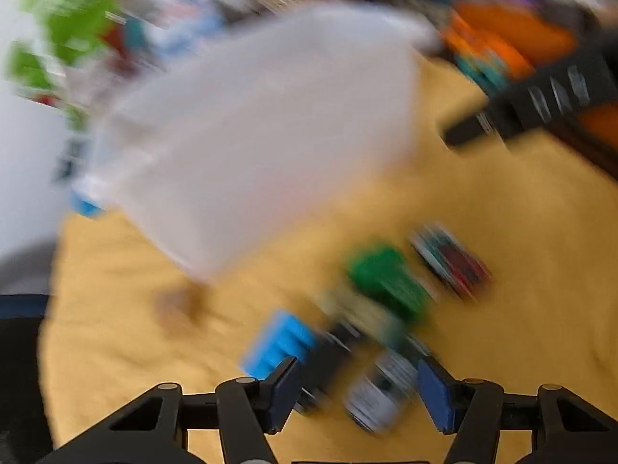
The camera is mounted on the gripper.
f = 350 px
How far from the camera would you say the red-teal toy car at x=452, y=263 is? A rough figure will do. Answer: 23 centimetres
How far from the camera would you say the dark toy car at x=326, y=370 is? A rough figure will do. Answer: 21 centimetres
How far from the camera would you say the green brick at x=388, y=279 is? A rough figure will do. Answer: 23 centimetres
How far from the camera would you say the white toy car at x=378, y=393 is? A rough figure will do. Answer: 20 centimetres
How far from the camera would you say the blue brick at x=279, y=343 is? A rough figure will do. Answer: 21 centimetres
